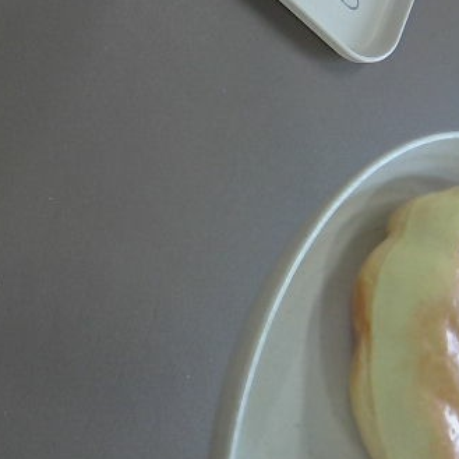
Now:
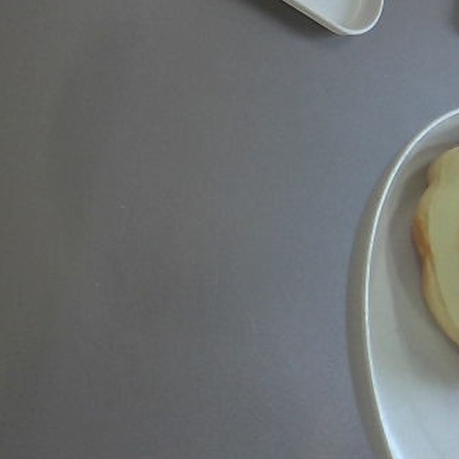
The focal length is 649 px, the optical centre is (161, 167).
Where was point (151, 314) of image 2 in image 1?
[63, 335]
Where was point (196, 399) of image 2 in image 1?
[101, 451]
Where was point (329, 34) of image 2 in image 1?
[335, 57]
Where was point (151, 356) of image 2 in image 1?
[54, 387]
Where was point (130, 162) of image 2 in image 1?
[72, 150]
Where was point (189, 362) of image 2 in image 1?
[101, 403]
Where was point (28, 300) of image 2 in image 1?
out of view
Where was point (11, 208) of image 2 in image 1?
out of view
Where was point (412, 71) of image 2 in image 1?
[423, 120]
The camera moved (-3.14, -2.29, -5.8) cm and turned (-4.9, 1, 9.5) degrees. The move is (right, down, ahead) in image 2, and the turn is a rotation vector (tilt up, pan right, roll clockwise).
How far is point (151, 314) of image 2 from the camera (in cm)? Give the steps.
Same point in image 1: (63, 335)
Lens distortion: small
Corrected for the turn = (63, 335) rotated by (4.9, -1, -9.5) degrees = (77, 292)
Disparity in x = 77 − 151 = -74 px
Pixels from centre = 77 − 161 = -84 px
Depth = (focal length × move right − pixels from centre × move ahead) ÷ disparity = (649 × (-3.14) − (-84) × (-5.8)) ÷ (-74) = (-2037.86 − 487.2) ÷ (-74) = -2525.06 ÷ (-74) = 34.1 cm
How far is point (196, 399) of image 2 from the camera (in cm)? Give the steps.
Same point in image 1: (101, 451)
Lens distortion: small
Corrected for the turn = (101, 451) rotated by (4.9, -1, -9.5) degrees = (133, 394)
Disparity in x = 133 − 196 = -63 px
Pixels from centre = 133 − 161 = -28 px
Depth = (focal length × move right − pixels from centre × move ahead) ÷ disparity = (649 × (-3.14) − (-28) × (-5.8)) ÷ (-63) = (-2037.86 − 162.4) ÷ (-63) = -2200.26 ÷ (-63) = 34.9 cm
